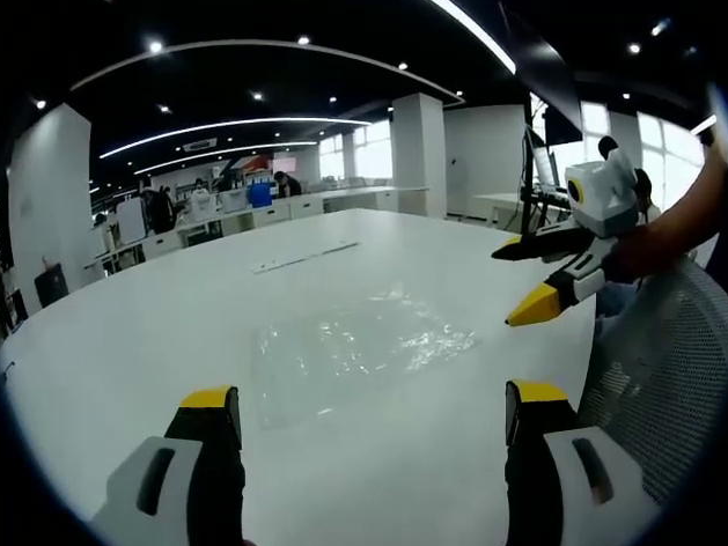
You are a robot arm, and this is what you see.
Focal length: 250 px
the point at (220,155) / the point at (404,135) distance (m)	4.64
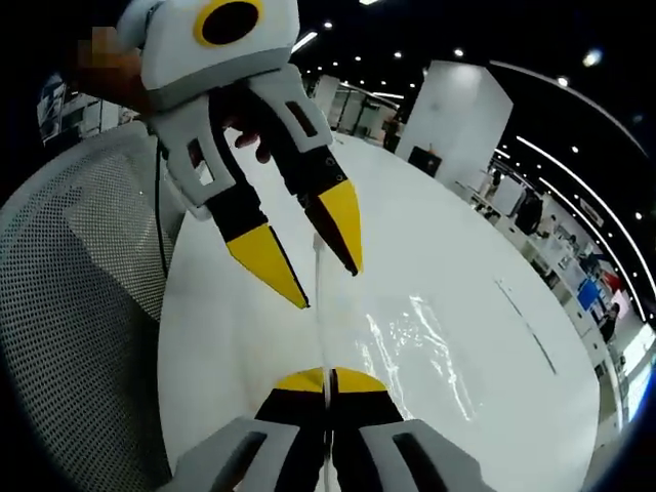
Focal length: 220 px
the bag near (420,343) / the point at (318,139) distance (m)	0.21
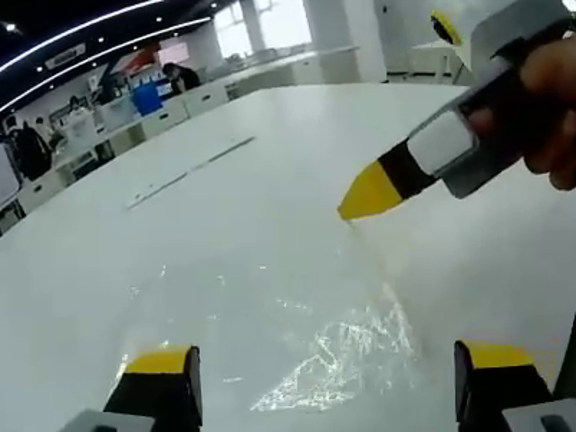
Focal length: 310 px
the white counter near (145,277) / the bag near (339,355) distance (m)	0.22
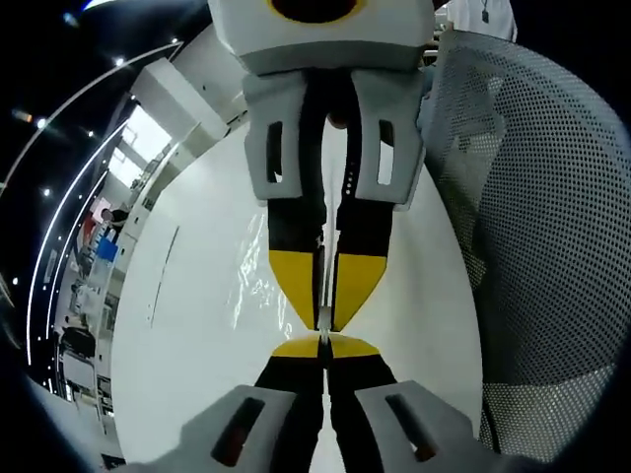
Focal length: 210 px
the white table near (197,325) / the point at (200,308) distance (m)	0.03
